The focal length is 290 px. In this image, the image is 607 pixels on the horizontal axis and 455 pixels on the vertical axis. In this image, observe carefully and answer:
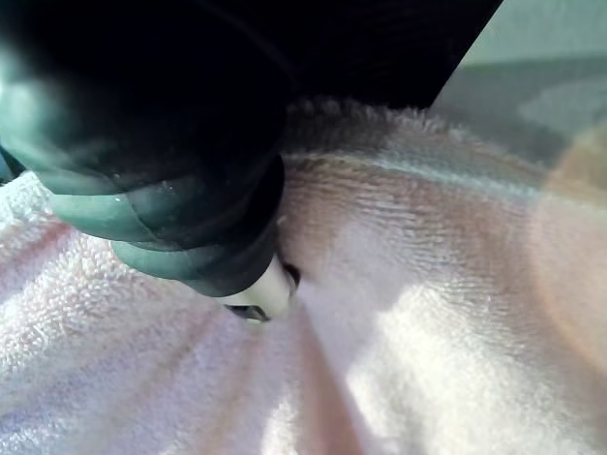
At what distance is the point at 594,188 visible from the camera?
113mm

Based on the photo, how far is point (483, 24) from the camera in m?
0.07

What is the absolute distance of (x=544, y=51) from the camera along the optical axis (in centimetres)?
10.9

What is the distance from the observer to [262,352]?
0.350ft

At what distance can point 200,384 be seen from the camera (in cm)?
10.2

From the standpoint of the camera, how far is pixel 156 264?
6.4 cm

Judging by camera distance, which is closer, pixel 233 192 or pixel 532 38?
pixel 233 192

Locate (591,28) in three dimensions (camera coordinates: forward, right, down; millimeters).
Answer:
(106, 103, -71)

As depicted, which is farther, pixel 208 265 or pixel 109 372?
pixel 109 372

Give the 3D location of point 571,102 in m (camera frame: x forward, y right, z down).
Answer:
(0.115, 0.102, -0.048)

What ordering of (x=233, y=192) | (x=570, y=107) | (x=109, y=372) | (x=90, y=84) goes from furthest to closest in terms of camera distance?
(x=570, y=107), (x=109, y=372), (x=233, y=192), (x=90, y=84)

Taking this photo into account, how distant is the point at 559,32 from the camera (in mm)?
107

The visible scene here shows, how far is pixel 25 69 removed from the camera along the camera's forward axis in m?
0.04

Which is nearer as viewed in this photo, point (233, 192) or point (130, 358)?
point (233, 192)

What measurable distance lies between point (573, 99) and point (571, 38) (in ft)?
0.07

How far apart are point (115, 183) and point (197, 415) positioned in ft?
0.30

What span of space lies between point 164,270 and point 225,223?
0.02m

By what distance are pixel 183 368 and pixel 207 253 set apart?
0.06 meters

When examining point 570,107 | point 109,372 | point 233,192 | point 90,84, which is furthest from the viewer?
point 570,107

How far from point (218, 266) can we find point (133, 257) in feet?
0.06

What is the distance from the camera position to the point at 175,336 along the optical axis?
0.316ft

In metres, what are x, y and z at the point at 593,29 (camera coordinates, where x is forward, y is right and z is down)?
(0.106, 0.103, -0.071)

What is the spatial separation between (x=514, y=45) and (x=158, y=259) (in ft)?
0.45
